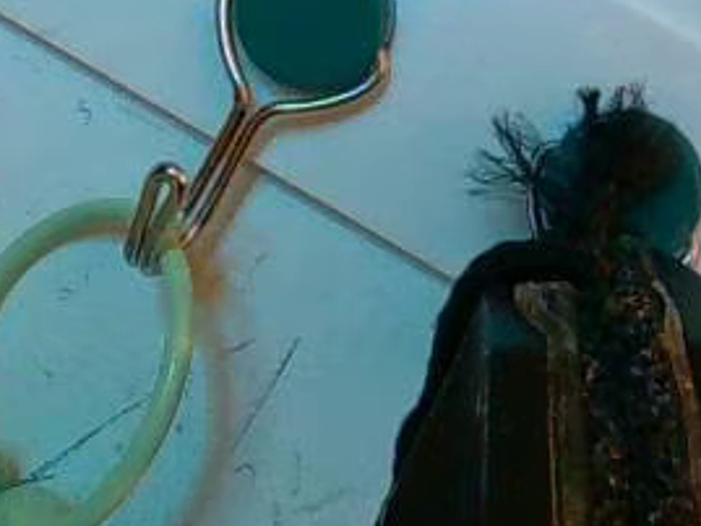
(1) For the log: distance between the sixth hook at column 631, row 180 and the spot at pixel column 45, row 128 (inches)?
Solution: ~3 in.
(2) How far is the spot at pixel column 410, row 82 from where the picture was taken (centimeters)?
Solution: ~12 cm.
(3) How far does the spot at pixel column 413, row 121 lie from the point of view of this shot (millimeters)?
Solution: ~117 mm.
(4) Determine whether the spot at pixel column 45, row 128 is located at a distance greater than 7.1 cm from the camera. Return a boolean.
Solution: True
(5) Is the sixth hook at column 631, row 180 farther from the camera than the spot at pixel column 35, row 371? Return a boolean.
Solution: False
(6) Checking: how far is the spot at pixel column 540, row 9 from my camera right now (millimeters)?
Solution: ~113 mm.
